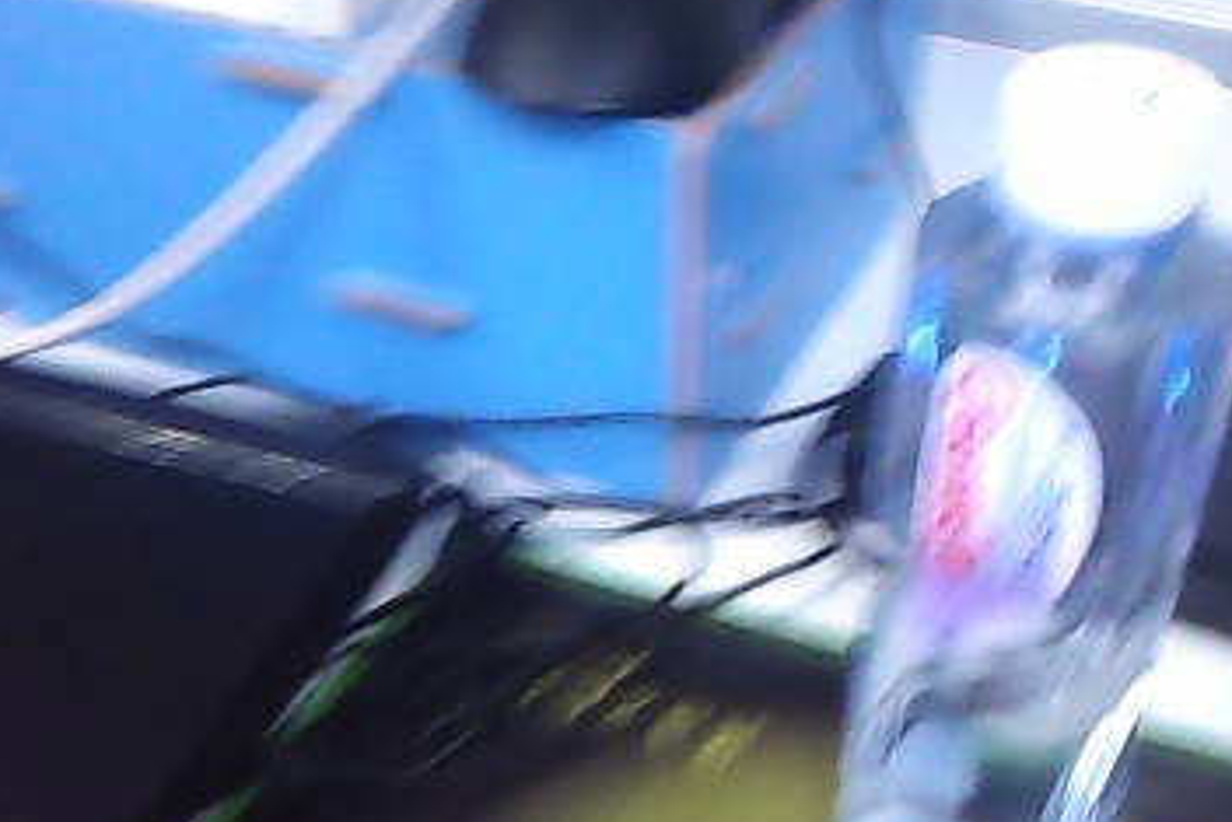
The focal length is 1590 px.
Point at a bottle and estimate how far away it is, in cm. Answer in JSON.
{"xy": [1048, 431], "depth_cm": 25.3}
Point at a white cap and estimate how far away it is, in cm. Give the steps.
Location: (1104, 124)
Opposite edges: (1004, 137), (1214, 145)
Span in the image = sqrt((1214 - 1004)^2 + (145 - 137)^2) = 210 px
Actual span ≈ 3.3 cm
Distance from the camera = focal length * actual span / span in the image = 1590 * 3.3 / 210 = 25.0 cm
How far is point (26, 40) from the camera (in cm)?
43.4
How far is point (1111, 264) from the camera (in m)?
0.246
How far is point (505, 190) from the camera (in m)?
0.404
